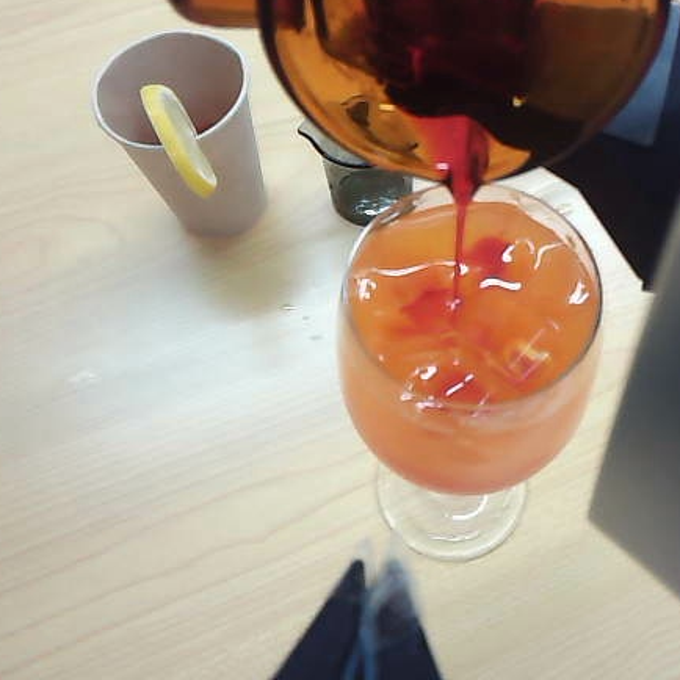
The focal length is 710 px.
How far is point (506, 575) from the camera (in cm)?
33.2
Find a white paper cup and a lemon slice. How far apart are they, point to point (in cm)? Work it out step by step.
White paper cup: at (196, 65), depth ≈ 37.3 cm
Lemon slice: at (168, 116), depth ≈ 30.2 cm
Gap in the image plane ≈ 4.7 cm
Depth gap = 37.3 - 30.2 = 7.1 cm
Straight-line distance = √(gap in the image plane² + depth gap²) = √(4.7² + 7.1²) = 8.5 cm
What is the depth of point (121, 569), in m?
0.33
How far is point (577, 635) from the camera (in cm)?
32.0
